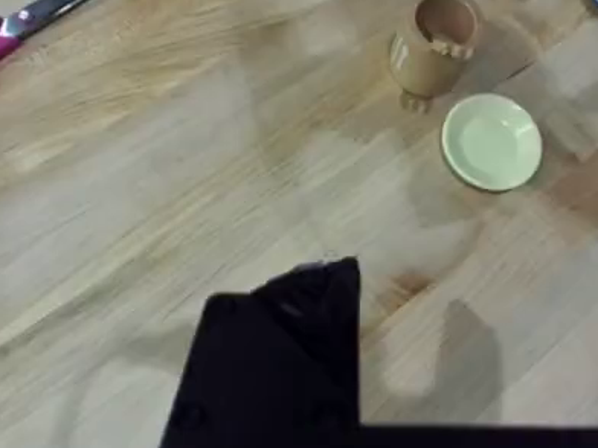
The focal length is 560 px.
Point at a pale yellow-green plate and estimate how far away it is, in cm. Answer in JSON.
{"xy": [490, 133], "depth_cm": 43.4}
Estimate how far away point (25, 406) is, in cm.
34.0
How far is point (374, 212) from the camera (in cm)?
40.7
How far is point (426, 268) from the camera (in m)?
0.402
